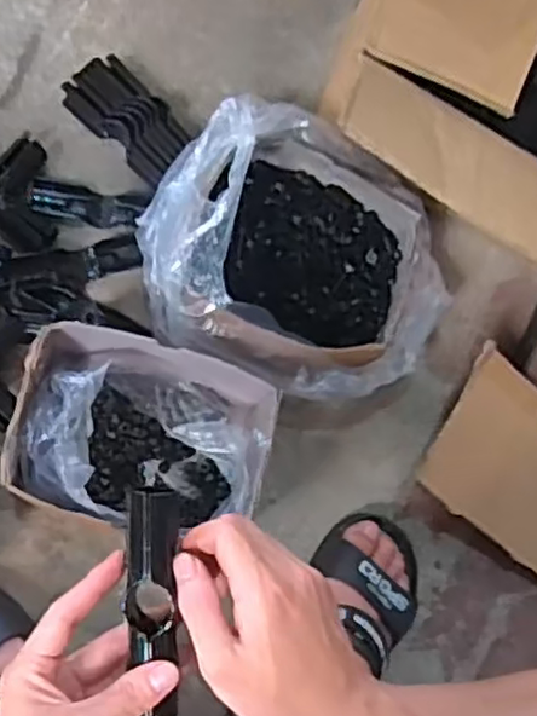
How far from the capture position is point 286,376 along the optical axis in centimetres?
69.7

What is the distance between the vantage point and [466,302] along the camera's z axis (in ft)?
2.761

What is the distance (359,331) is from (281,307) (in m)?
0.077

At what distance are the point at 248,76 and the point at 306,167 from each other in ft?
0.422

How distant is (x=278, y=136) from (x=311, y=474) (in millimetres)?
300

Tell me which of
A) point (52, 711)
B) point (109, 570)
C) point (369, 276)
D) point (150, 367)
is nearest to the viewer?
point (52, 711)

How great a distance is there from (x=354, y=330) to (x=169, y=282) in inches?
7.66

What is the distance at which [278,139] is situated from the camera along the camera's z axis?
0.731 m

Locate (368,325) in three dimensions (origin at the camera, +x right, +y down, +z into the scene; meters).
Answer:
(0.090, -0.026, 0.775)

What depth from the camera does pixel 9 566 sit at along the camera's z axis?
68.2 centimetres

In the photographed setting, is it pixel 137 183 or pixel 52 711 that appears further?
pixel 137 183

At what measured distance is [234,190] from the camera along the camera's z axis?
0.658 metres

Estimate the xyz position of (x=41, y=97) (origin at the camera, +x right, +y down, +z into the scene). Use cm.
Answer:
(-21.4, -23.9, 77.8)

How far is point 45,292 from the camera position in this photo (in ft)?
2.394

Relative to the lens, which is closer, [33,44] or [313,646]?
[313,646]

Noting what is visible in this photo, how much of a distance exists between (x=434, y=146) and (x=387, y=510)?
32.9 centimetres

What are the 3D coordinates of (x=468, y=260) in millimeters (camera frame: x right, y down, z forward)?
(192, -90, 839)

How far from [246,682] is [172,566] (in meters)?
0.075

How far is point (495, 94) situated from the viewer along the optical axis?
715 mm

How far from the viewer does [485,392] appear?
29.16 inches

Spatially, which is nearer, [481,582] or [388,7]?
[388,7]

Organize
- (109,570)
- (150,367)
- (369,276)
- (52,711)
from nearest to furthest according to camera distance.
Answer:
1. (52,711)
2. (109,570)
3. (150,367)
4. (369,276)

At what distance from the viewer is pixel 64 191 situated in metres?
0.754
